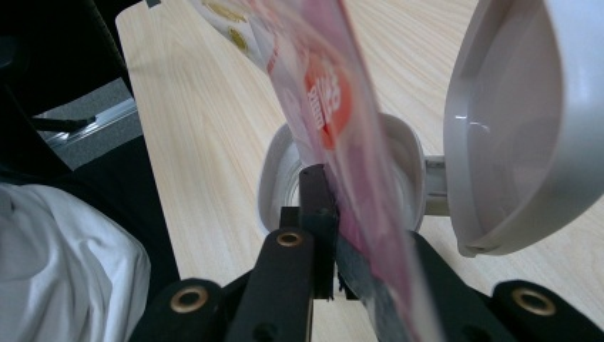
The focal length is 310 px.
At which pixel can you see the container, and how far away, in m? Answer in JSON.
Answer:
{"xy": [281, 177], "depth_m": 0.165}

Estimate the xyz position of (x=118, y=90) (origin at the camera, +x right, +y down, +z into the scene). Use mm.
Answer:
(-810, -356, 1365)

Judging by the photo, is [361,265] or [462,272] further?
[462,272]

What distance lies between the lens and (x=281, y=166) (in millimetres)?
165

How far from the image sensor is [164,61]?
392 millimetres

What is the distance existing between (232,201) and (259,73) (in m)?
0.155

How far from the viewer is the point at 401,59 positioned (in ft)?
1.018

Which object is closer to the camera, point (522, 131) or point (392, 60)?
point (522, 131)

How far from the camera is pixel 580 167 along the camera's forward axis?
5.8 centimetres

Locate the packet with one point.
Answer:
(328,91)

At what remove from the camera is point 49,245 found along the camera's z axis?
28.9 cm

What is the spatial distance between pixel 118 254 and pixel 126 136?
1.065m

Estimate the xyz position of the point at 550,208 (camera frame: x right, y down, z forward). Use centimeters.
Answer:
(5.4, 0.8, 6.6)

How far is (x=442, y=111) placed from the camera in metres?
0.269

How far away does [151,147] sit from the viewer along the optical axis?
32.0cm

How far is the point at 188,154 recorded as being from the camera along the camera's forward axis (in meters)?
0.305

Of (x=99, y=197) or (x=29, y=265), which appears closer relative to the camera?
(x=29, y=265)

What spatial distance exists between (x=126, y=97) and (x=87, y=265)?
123.5cm

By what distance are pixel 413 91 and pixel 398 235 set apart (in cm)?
24.6
